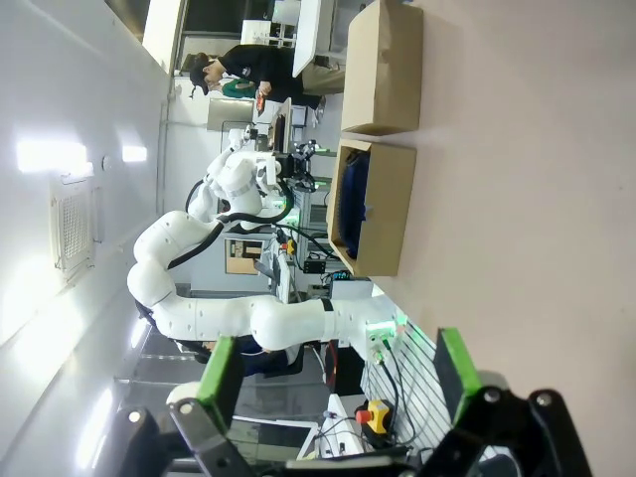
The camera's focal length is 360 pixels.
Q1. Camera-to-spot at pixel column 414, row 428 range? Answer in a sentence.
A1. I'd estimate 78.4cm.

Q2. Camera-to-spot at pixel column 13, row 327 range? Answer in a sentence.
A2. I'd estimate 164.0cm.

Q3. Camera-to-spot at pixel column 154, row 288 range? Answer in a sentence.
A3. I'd estimate 81.7cm.

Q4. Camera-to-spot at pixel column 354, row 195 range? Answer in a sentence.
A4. I'd estimate 69.9cm.

